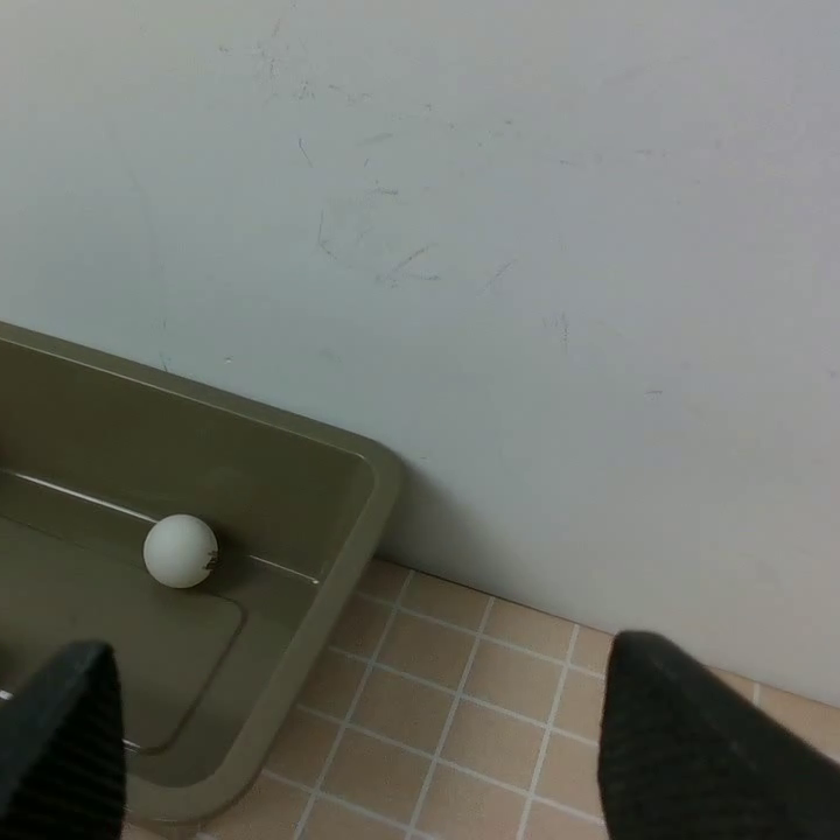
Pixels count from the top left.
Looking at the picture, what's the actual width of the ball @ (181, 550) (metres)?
about 0.039 metres
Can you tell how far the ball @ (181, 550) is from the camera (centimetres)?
about 56.5 centimetres
